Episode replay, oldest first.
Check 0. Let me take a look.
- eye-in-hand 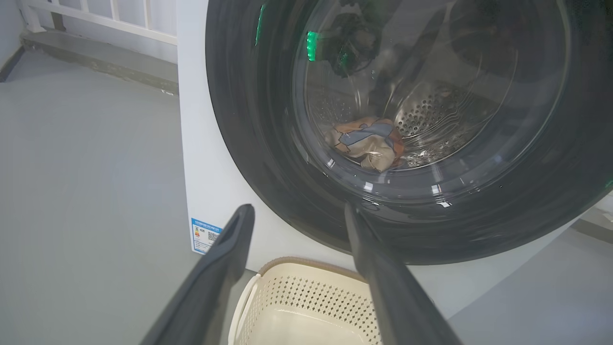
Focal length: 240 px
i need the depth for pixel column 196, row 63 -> 27.6 cm.
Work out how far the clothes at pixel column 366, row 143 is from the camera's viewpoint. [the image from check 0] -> 38.4 cm.
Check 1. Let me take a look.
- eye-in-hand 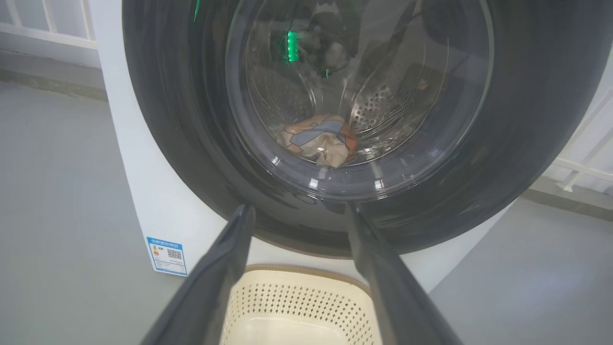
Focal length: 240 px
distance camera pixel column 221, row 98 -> 27.1 cm.
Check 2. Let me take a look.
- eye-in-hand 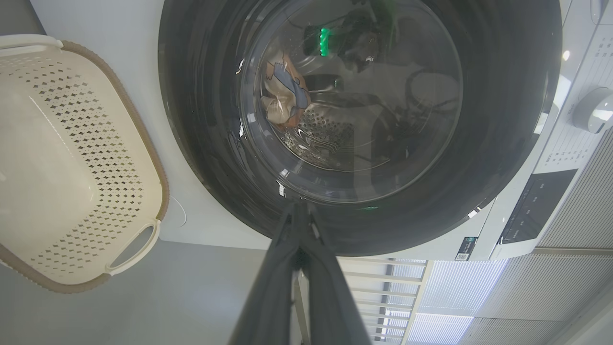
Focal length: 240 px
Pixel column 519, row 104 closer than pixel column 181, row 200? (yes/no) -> Yes.
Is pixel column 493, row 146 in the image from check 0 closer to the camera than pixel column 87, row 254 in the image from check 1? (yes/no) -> Yes.
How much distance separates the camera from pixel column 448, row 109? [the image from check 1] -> 28.3 cm.
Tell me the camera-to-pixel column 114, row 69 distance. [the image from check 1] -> 24.9 cm.
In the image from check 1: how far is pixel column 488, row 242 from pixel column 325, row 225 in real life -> 76.7 cm.
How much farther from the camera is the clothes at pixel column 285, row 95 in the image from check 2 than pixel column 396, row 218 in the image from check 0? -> 6.2 cm.
